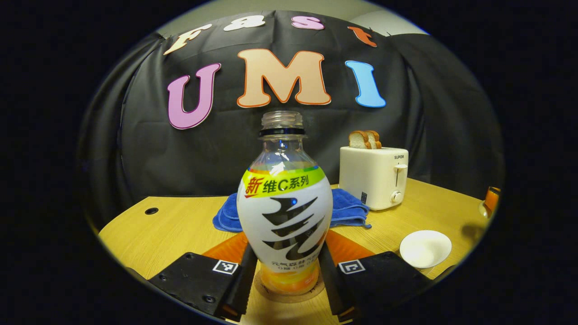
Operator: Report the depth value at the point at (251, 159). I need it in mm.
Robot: approximately 617 mm
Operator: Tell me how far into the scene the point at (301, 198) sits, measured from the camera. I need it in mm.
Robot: approximately 77 mm
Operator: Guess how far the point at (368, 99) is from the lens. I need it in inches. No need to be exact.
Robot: approximately 23 in
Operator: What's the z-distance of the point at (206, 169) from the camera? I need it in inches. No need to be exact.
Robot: approximately 23 in
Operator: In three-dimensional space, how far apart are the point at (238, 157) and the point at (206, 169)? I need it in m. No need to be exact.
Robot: approximately 0.17 m
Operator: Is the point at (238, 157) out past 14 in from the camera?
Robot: yes
